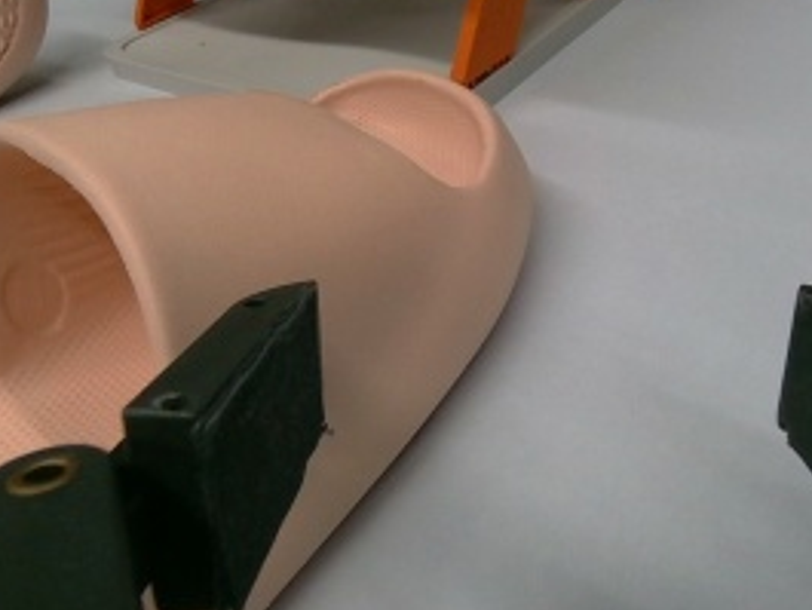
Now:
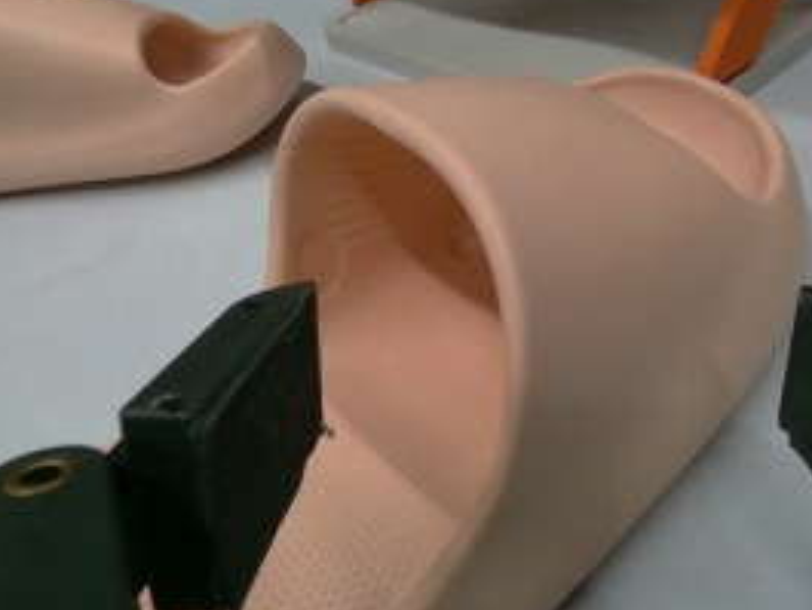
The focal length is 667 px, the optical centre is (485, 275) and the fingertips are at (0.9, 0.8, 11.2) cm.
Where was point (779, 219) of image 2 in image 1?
[491, 204]
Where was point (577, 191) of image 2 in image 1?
[246, 200]
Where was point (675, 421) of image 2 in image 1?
[389, 402]
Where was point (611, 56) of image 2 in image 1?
[387, 61]
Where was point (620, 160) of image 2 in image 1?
[304, 165]
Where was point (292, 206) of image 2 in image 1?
out of view
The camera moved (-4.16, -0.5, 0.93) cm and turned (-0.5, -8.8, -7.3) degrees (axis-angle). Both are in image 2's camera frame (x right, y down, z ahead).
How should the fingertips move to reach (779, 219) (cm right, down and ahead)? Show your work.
In image 1: (491, 204)
Lens distortion: small
Without the rotation = (491, 204) rotated by (0.5, 8.8, 7.3) degrees = (604, 205)
Parallax in x = 604 - 779 = -175 px
Pixels from centre = 604 - 485 = 119 px
Depth = (focal length * move right - pixels from centre * move ahead) / parallax = (667 * (-4.16) - 119 * 0.93) / (-175) = (-2774.72 - 110.67) / (-175) = -2885.39 / (-175) = 16.5 cm
Right of the camera = (x - centre x) * depth / focal length = (779 - 485) * 16.5 / 667 = 7.3 cm
Down from the camera = (y - centre y) * depth / focal length = (219 - 275) * 16.5 / 667 = -1.4 cm
Offset = (right, down, depth) - fingertips = (7.3, -1.4, 16.5) - (0.9, 0.8, 11.2) = (6.4, -2.2, 5.3) cm
Between the fingers? no
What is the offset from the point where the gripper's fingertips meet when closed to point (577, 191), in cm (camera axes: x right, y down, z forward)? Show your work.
In image 1: (246, 200)
Lens distortion: small
Without the rotation = (246, 200) rotated by (0.5, 8.8, 7.3) degrees = (367, 175)
Parallax in x = 367 - 577 = -210 px
Pixels from centre = 367 - 485 = -118 px
Depth = (focal length * move right - pixels from centre * move ahead) / parallax = (667 * (-4.16) - (-118) * 0.93) / (-210) = (-2774.72 - (-109.74)) / (-210) = -2664.98 / (-210) = 12.7 cm
Right of the camera = (x - centre x) * depth / focal length = (577 - 485) * 12.7 / 667 = 1.8 cm
Down from the camera = (y - centre y) * depth / focal length = (191 - 275) * 12.7 / 667 = -1.6 cm
Offset = (right, down, depth) - fingertips = (1.8, -1.6, 12.7) - (0.9, 0.8, 11.2) = (0.9, -2.4, 1.5) cm
Between the fingers? no
